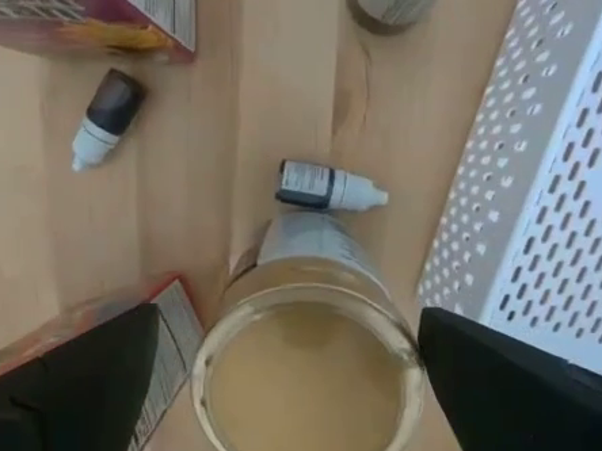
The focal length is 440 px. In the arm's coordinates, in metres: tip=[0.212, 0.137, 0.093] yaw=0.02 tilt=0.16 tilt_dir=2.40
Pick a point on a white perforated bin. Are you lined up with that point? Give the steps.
White perforated bin: pixel (559, 263)
Going straight down, the gripper lands at: (298, 320)
Offset right in the picture ≈ 0.117 m
Offset up in the picture ≈ -0.011 m (measured parallel to the ground, though from here the point appears above the landing spot)
Picture right, in the arm's axes = (cos(yaw), sin(yaw)) = (cos(0.02), sin(0.02)) = (1.000, 0.020)
Picture up, in the arm's axes = (-sin(yaw), cos(yaw)) = (-0.020, 1.000)
Move = offset right * picture right + offset up * picture up = 0.117 * (1.000, 0.020) + (-0.011) * (-0.020, 1.000) = (0.117, -0.009) m
Target = tip + move = (0.212, 0.137) + (0.117, -0.009) = (0.329, 0.128) m
Distance to move = sqrt(0.117^2 + (-0.009)^2) = 0.117 m
Lined up (within 0.02 m)? 0.117 >= 0.02, so no
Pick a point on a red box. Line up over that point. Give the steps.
Red box: pixel (71, 27)
Going straight down, the gripper lands at: (298, 320)
Offset right in the picture ≈ -0.077 m
Offset up in the picture ≈ 0.080 m
Picture right, in the arm's axes = (cos(yaw), sin(yaw)) = (cos(0.02), sin(0.02)) = (1.000, 0.020)
Picture up, in the arm's axes = (-sin(yaw), cos(yaw)) = (-0.020, 1.000)
Move = offset right * picture right + offset up * picture up = -0.077 * (1.000, 0.020) + 0.080 * (-0.020, 1.000) = (-0.079, 0.078) m
Target = tip + move = (0.212, 0.137) + (-0.079, 0.078) = (0.133, 0.215) m
Distance to move = sqrt((-0.079)^2 + 0.078^2) = 0.111 m
Lined up before moving (within 0.02 m)? 0.111 >= 0.02, so no
